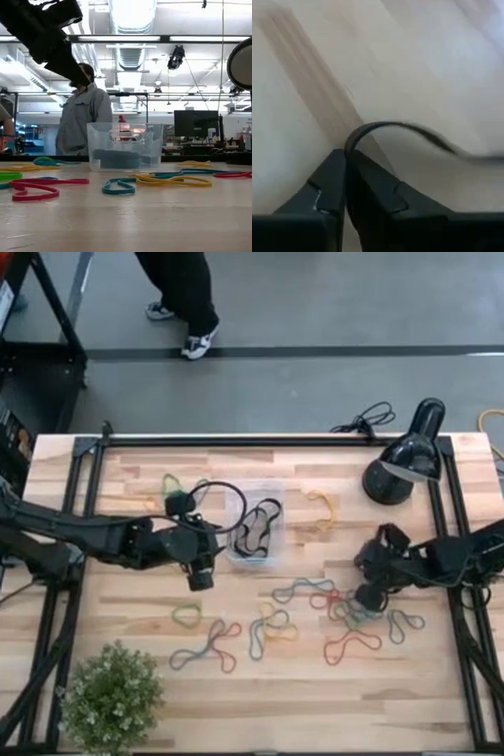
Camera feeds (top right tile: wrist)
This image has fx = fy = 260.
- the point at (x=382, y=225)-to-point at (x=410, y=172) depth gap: 5.2 centimeters
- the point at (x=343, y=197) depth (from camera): 6.9 centimeters
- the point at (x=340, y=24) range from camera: 12.9 centimeters
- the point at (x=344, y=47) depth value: 12.7 centimeters
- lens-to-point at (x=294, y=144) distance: 11.0 centimeters
